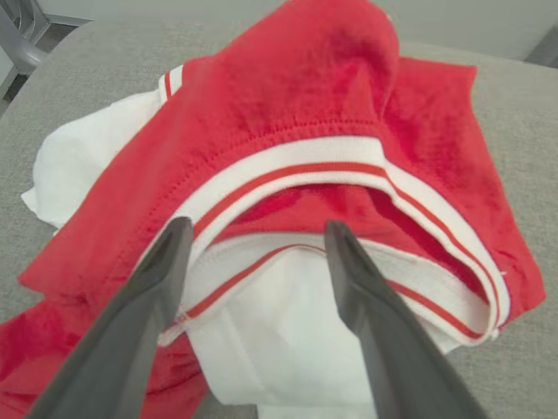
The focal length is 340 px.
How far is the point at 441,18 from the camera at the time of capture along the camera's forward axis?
0.57 metres

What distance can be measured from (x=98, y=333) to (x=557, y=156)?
278 mm

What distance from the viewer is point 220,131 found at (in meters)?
0.12

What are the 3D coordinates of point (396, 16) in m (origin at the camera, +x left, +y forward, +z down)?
(-0.199, 0.577, -0.328)

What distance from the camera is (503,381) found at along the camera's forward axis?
160 mm

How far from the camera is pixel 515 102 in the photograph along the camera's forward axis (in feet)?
0.82

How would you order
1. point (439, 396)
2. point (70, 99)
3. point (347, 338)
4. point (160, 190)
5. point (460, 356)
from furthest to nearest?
point (70, 99) → point (460, 356) → point (347, 338) → point (160, 190) → point (439, 396)

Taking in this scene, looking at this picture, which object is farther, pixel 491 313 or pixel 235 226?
pixel 491 313

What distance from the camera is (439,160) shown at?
0.471 ft

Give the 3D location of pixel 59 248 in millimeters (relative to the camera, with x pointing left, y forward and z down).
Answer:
(83, 118, 15)

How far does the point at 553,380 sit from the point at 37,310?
0.24 m

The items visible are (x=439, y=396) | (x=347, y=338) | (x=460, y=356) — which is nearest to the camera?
(x=439, y=396)

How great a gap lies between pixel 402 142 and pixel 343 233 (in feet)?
0.21

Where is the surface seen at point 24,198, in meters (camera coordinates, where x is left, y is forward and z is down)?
(0.150, 0.181, -0.007)

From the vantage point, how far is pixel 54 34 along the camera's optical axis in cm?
65.7

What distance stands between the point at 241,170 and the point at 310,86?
4.0 centimetres

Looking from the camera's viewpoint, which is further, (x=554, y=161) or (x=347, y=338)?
(x=554, y=161)

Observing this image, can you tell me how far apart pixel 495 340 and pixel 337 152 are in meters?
0.13

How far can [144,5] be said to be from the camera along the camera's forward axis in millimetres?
612

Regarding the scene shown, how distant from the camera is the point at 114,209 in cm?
11.8

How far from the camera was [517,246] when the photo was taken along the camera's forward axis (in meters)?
0.16

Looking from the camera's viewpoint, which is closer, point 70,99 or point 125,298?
point 125,298

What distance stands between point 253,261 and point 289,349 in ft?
0.12
